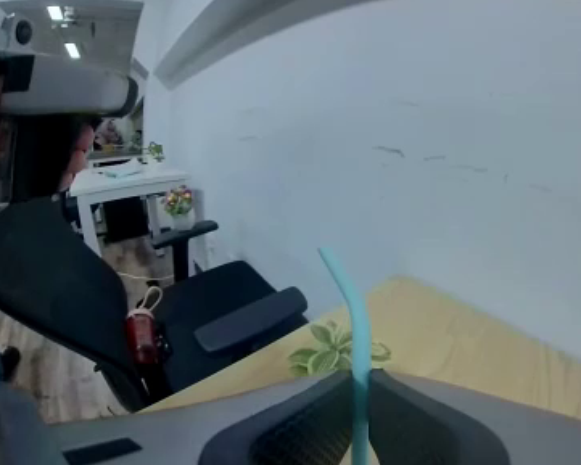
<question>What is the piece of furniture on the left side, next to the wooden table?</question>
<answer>It is a black office chair with armrests.</answer>
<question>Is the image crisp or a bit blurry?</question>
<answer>A bit soft and blurry.</answer>
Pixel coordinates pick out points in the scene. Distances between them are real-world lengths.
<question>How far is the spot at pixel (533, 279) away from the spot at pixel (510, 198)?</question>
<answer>roughly 141 mm</answer>
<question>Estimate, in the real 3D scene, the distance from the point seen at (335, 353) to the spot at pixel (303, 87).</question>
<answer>roughly 668 mm</answer>
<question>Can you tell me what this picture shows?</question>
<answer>A gripper holds a light blue straw-like stick over a wooden table with a small plant, with a black office chair and a white desk beside a pale wall in the background.</answer>
